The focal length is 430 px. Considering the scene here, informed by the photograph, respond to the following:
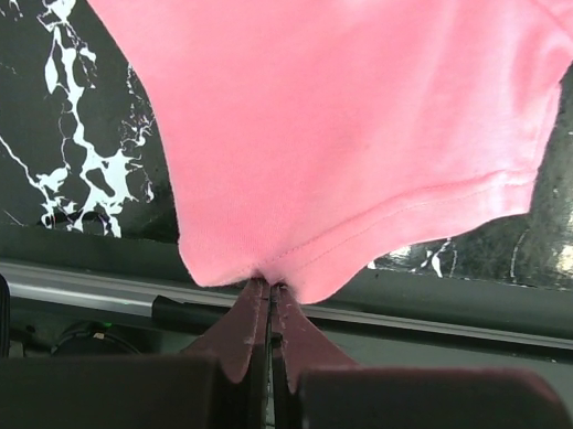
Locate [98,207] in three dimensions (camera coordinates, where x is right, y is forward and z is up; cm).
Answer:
(-10.1, 23.0, 0.4)

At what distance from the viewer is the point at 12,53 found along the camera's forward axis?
203 millimetres

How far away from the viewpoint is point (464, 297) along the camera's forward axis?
233 millimetres

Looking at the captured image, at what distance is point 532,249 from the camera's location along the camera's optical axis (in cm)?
20.8

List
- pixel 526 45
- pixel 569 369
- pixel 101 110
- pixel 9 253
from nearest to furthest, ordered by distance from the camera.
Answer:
pixel 526 45 < pixel 101 110 < pixel 569 369 < pixel 9 253

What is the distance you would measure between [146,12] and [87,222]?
0.11 m

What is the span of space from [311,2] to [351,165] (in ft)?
0.22

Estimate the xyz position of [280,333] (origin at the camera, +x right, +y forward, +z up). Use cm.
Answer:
(-0.1, 9.5, -2.7)

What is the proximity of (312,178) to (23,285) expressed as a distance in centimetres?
20.0

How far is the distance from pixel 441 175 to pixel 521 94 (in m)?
0.04

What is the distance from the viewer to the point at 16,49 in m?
0.20

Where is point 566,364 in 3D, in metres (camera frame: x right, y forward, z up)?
(0.151, 0.229, -0.081)

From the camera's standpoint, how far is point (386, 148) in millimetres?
183

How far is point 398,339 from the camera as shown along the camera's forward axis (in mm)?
236

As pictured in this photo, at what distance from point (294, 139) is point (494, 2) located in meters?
0.09

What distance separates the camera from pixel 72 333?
0.803ft

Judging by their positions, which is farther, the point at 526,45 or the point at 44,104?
the point at 44,104

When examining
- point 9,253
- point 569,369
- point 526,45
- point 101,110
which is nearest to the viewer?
point 526,45

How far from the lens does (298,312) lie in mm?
111

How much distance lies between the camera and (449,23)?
170mm

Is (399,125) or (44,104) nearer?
(399,125)

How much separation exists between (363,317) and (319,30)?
0.15 m

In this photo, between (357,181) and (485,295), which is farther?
(485,295)
